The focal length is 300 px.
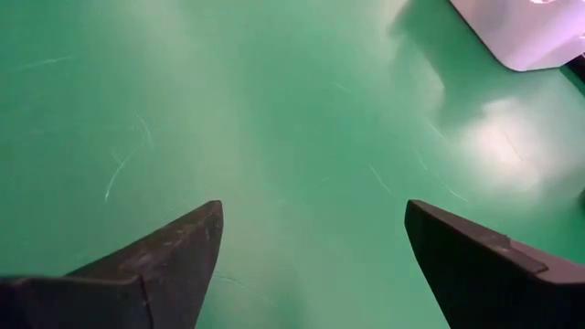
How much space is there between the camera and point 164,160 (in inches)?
6.79

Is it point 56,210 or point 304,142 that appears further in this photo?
point 304,142

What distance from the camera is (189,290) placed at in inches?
3.08

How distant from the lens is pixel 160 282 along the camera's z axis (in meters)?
0.064

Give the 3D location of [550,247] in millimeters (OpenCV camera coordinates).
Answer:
(194, 62, 220)

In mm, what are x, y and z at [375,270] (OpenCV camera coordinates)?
(49, 63, 175)

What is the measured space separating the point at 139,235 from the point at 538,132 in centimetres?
34.7

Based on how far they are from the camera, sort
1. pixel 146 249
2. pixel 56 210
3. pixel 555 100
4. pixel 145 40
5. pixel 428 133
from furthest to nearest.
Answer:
pixel 555 100 → pixel 428 133 → pixel 145 40 → pixel 56 210 → pixel 146 249

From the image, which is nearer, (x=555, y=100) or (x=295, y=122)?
(x=295, y=122)

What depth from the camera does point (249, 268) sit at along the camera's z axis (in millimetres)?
158

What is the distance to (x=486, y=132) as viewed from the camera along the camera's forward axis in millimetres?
262

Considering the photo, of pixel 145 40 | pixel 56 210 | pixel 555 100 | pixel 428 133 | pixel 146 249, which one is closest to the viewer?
pixel 146 249

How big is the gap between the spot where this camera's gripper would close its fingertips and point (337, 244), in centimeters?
7.5

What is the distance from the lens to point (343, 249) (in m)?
0.176

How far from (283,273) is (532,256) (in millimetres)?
119

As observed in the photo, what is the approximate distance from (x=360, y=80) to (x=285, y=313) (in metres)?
0.185

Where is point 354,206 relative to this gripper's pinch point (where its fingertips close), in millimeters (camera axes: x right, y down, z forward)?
(30, 9, 83)

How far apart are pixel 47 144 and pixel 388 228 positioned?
0.204 meters

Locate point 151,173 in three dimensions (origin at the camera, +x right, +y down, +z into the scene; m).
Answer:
(-0.079, 0.005, 0.167)

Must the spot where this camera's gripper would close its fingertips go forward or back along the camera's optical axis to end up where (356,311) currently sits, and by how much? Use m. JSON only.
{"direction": "forward", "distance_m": 0.053}

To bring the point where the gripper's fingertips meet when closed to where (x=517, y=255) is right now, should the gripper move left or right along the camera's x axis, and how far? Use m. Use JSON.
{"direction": "right", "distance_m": 0.040}

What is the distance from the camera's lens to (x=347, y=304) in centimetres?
16.2

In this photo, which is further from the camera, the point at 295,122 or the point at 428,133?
the point at 428,133

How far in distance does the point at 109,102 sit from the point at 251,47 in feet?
0.361

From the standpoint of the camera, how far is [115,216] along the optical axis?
15.2 cm

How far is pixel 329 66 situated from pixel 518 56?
0.229 metres

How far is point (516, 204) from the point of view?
0.759ft
